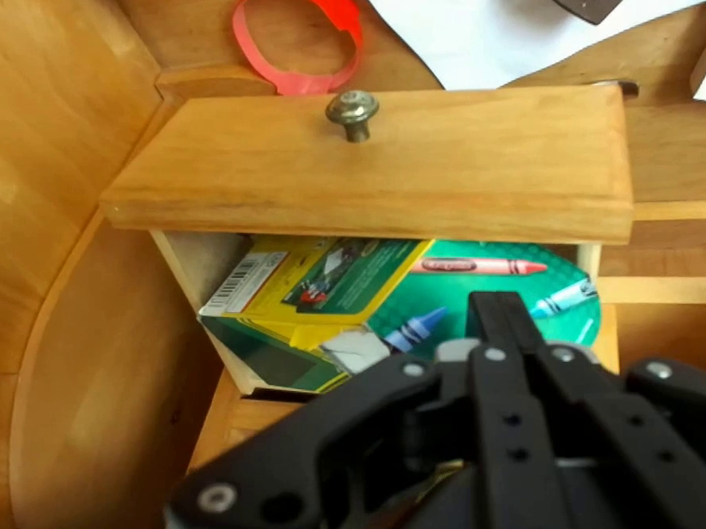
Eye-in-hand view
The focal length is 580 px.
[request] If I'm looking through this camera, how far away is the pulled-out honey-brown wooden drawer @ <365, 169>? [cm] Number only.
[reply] 22.9
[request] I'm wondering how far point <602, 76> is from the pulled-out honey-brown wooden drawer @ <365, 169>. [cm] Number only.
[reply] 23.7
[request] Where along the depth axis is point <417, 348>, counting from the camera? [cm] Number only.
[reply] 19.8
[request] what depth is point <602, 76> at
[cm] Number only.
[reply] 38.0
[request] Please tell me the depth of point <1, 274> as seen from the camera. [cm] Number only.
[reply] 33.7
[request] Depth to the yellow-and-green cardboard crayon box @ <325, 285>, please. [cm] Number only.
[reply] 24.3
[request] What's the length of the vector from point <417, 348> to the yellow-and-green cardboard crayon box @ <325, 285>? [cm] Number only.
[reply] 5.9
